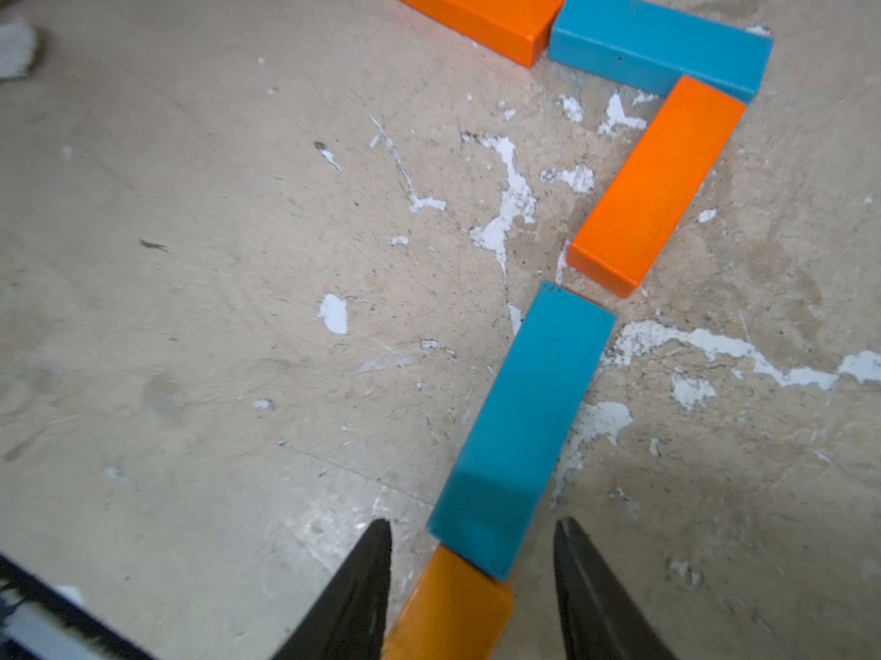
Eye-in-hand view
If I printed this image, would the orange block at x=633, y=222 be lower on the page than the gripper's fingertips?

No.

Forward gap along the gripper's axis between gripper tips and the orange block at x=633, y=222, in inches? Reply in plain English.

Looking down the gripper's axis, the fingertips are behind the orange block at x=633, y=222 by 3.2 inches.

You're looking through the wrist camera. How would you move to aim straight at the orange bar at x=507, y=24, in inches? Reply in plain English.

The in-plane displacement between the gripper axis and the orange bar at x=507, y=24 amounts to 0.6 inches right and 5.0 inches up.

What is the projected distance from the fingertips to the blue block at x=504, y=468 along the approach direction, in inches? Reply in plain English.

Counting only the direction the gripper points, the blue block at x=504, y=468 is ahead of the jaw tips by 1.1 inches.

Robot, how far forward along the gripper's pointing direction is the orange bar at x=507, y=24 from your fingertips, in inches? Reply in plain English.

Projected onto the approach axis, the distance from the fingertips to the orange bar at x=507, y=24 comes to 5.7 inches.

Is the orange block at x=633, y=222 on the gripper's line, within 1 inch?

No.

